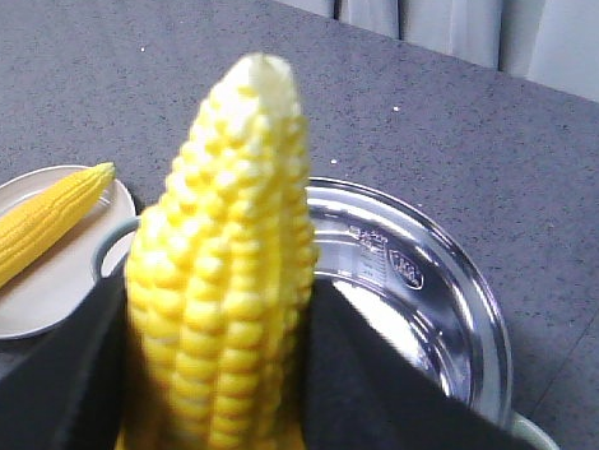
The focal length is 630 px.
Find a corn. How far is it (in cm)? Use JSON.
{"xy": [219, 269], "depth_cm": 9.9}
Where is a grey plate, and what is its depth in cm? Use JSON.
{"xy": [400, 269], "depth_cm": 41.5}
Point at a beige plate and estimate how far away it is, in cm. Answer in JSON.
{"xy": [37, 300], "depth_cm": 56.7}
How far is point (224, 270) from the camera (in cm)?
10.0
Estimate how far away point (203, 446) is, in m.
0.106
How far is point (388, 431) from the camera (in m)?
0.073
